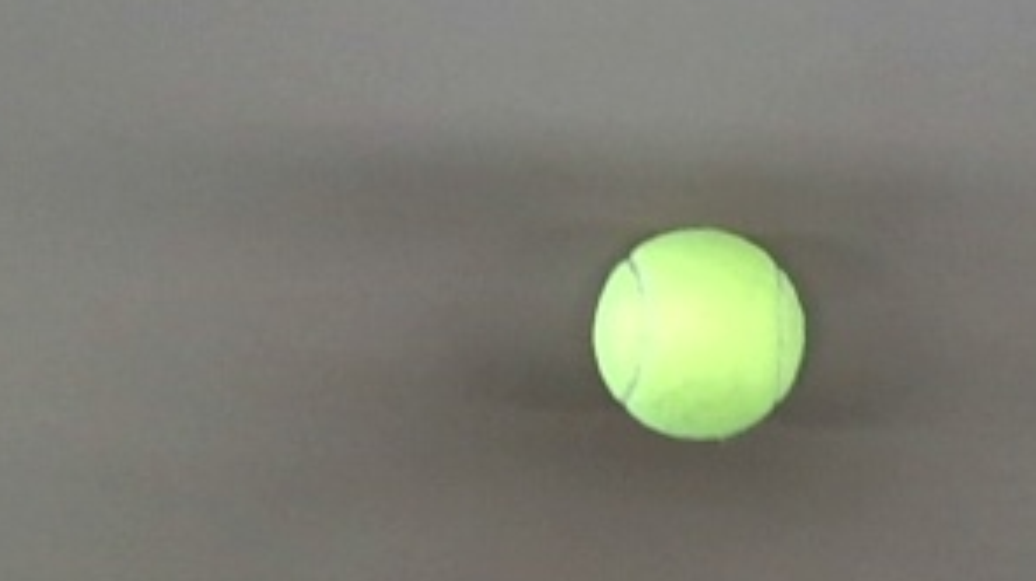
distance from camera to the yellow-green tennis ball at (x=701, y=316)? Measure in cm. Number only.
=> 41.1
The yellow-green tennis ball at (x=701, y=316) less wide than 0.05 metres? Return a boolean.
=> false
